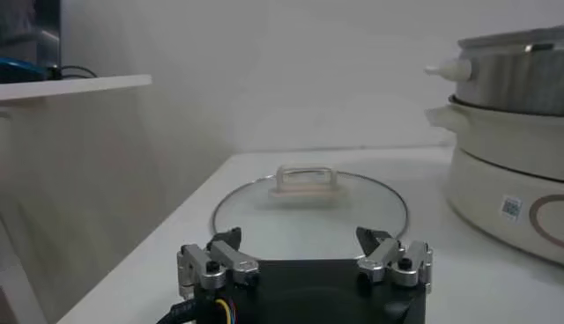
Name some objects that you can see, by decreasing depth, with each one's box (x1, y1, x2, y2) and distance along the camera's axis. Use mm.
black monitor: [0, 0, 61, 83], 609 mm
glass pot lid: [212, 166, 408, 260], 426 mm
white shelf: [0, 75, 152, 101], 324 mm
white electric cooker: [426, 26, 564, 264], 274 mm
metal steamer pot: [426, 26, 564, 116], 264 mm

